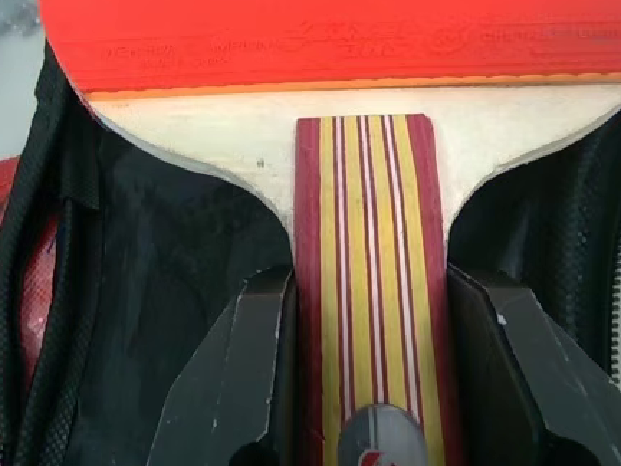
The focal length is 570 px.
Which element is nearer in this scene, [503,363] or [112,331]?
[503,363]

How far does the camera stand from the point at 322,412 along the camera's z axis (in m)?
0.08

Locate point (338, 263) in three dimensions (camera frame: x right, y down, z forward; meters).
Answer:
(0.004, 0.005, 0.087)

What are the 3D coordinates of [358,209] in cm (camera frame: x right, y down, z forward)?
(0.8, -0.4, 9.2)

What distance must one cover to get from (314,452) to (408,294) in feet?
0.09

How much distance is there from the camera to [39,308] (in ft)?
0.47

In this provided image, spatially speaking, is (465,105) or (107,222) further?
(107,222)

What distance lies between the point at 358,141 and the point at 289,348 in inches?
1.64

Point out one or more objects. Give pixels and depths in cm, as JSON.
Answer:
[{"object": "striped wooden handle", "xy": [368, 249], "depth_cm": 8.8}]

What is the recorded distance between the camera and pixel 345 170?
97 millimetres

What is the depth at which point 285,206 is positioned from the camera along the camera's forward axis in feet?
0.32

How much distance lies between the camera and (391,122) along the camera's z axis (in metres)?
0.10

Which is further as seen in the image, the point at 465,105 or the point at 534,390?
the point at 465,105

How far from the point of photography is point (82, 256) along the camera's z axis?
14.7 cm

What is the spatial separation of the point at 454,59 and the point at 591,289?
5.5 cm

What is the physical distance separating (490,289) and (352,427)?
26 mm

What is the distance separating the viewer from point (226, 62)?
110 mm

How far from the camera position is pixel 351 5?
112mm
